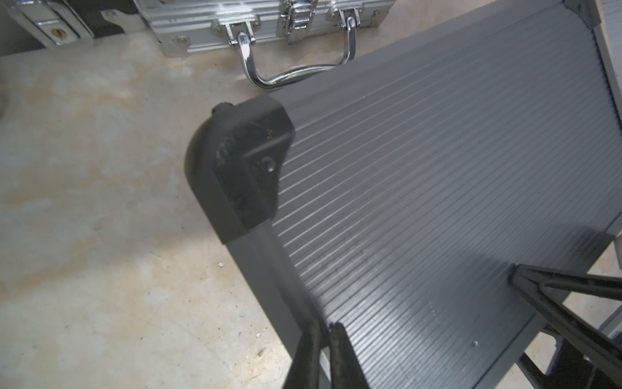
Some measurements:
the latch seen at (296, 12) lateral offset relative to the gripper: 0.013 meters left
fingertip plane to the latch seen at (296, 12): 0.136 meters
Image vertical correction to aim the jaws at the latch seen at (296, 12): Up
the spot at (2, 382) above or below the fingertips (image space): Below
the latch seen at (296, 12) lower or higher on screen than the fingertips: Higher
